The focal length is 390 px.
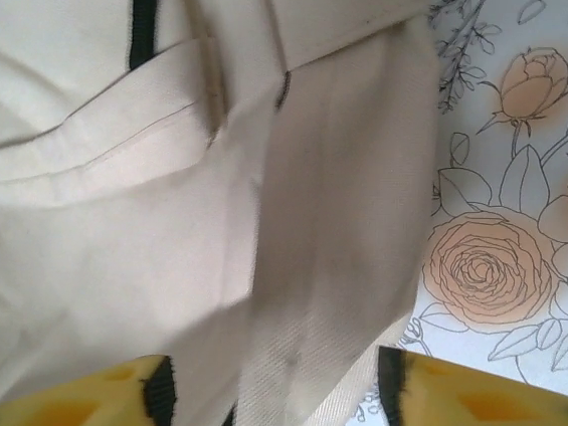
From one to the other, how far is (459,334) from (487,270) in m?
0.025

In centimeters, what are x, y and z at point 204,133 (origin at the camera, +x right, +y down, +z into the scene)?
(-2.9, -2.9, 14.1)

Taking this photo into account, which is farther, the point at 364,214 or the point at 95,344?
the point at 95,344

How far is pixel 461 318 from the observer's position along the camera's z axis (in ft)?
0.440

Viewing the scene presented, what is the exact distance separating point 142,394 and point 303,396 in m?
0.047

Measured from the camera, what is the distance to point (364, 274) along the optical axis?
0.108m

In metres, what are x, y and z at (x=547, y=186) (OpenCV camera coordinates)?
(0.076, -0.008, 0.115)

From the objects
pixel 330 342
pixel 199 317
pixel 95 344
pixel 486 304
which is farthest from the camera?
pixel 95 344

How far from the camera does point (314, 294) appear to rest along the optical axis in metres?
0.105

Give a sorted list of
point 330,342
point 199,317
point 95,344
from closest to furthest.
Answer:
point 330,342, point 199,317, point 95,344

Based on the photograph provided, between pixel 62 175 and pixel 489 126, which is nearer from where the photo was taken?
pixel 489 126

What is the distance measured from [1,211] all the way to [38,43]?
139mm

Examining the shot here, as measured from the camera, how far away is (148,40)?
135mm

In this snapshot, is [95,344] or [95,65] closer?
[95,65]

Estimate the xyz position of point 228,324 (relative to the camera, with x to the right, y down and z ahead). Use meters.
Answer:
(-0.024, 0.049, 0.170)

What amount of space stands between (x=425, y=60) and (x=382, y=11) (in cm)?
1.9

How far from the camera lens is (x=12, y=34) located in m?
0.161

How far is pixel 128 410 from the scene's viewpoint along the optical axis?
0.225ft

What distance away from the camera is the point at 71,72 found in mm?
155

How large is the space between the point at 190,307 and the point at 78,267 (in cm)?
8.3

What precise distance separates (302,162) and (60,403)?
78mm

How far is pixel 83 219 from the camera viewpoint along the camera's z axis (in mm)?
205

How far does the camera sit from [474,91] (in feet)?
0.396
